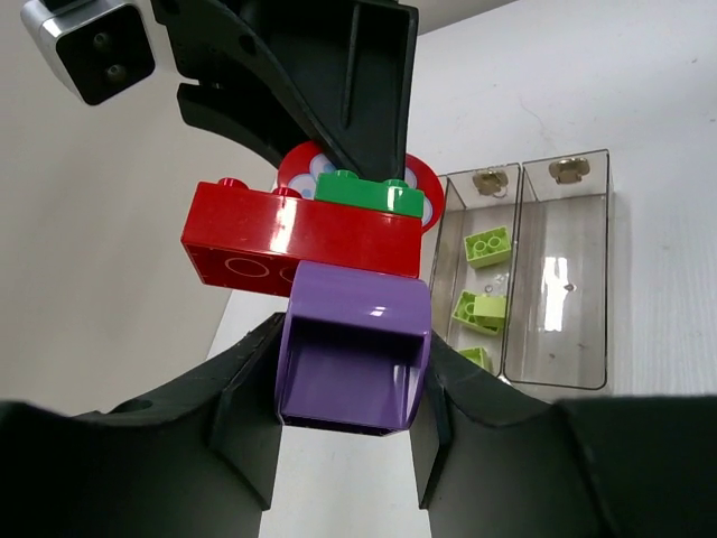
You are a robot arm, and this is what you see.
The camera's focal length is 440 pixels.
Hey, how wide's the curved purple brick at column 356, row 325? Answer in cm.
around 3.4 centimetres
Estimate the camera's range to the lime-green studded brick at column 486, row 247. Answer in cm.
around 47.5 centimetres
